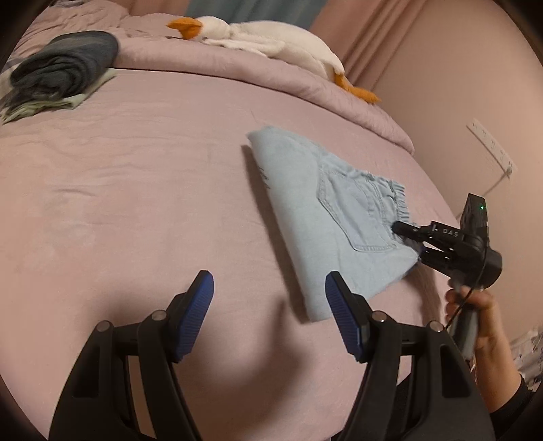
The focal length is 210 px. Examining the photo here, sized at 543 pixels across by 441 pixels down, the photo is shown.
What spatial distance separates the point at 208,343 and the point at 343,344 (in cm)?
11.7

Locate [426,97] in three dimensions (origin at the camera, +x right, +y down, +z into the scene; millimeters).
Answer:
(1032, -821, 899)

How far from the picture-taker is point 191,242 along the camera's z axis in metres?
0.15

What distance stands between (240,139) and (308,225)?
16.9 centimetres

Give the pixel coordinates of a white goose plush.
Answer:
[264, 37]

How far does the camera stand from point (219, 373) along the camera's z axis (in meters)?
0.11

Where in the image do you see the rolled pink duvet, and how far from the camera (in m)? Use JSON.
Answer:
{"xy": [271, 78], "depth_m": 0.460}

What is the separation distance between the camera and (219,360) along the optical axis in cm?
11.2

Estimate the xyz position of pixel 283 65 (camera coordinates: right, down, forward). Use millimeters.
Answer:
(33, -460, 486)

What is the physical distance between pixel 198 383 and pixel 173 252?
0.10 meters

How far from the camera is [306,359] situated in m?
0.14

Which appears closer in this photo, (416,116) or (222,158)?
(222,158)

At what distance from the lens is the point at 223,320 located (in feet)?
0.43

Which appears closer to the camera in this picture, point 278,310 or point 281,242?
point 278,310

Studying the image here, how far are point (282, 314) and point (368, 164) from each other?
1.311 feet

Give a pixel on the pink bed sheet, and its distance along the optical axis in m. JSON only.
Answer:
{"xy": [135, 203], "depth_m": 0.148}

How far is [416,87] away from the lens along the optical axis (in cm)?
95.3

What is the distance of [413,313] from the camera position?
211mm

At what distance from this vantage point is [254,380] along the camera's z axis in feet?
0.37

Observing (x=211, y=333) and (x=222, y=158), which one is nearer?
(x=211, y=333)
